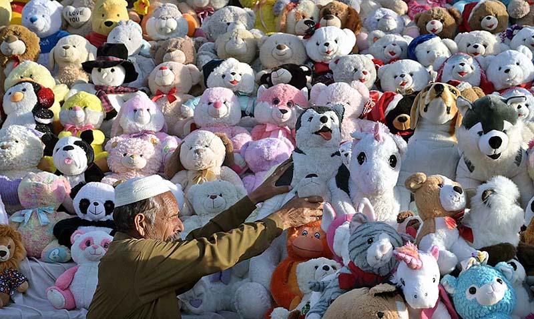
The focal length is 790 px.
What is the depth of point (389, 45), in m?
6.895
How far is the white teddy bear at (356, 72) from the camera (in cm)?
632.8
